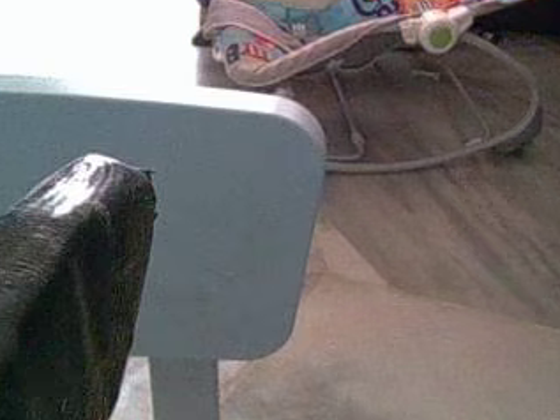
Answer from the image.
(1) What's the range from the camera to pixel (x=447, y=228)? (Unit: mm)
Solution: ~1260 mm
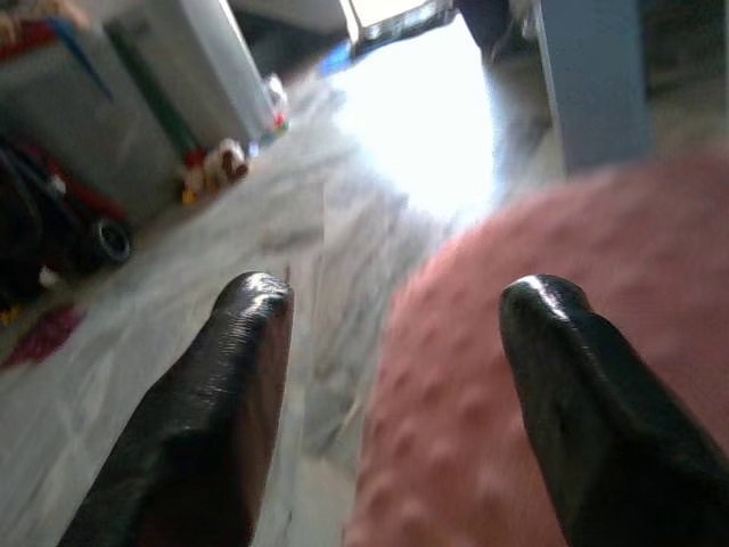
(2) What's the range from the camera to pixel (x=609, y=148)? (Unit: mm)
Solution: ~271 mm
